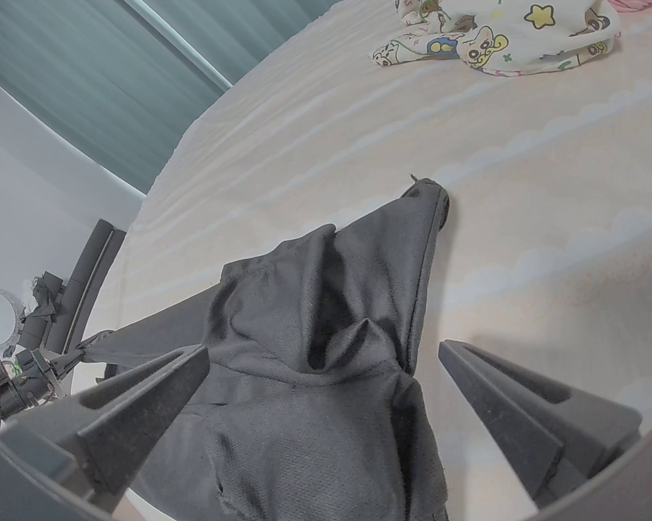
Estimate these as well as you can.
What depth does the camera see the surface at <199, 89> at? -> 1.288 metres
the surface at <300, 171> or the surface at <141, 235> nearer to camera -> the surface at <300, 171>
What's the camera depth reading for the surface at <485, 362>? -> 0.075 metres
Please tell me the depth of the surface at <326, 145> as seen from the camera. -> 0.262 metres
